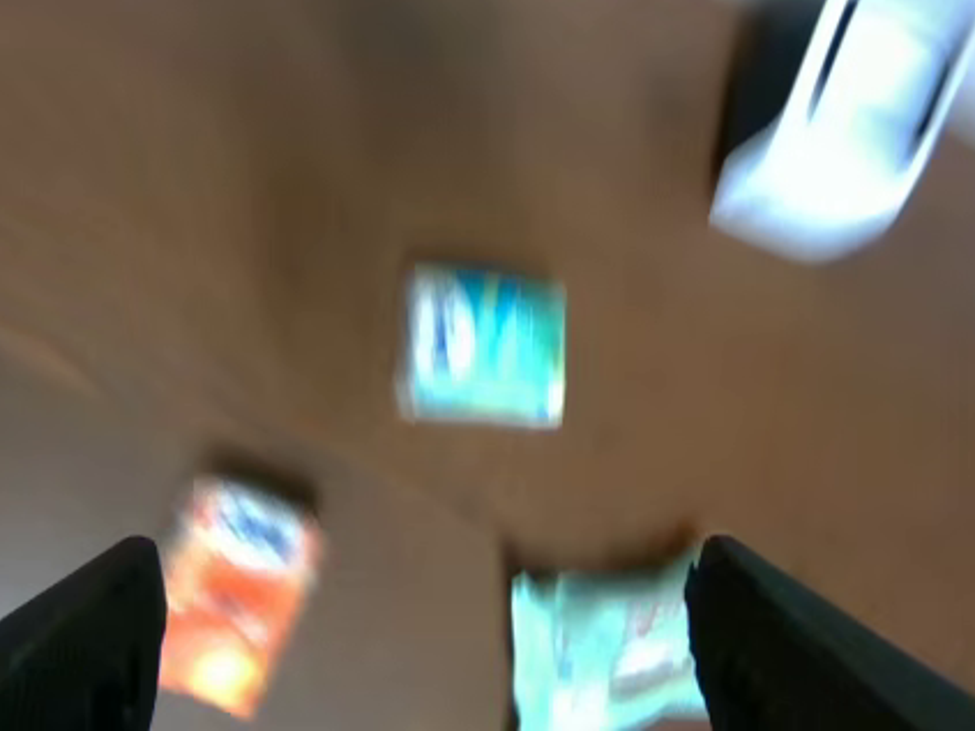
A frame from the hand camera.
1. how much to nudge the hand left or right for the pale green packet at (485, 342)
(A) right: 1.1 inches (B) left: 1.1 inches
(A) right: 1.1 inches
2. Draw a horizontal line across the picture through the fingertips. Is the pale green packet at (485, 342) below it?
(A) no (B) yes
(A) no
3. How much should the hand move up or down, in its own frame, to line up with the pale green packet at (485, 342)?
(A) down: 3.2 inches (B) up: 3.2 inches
(A) down: 3.2 inches
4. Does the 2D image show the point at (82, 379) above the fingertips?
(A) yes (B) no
(A) yes
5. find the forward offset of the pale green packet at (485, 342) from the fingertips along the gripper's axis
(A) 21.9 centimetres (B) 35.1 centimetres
(A) 21.9 centimetres
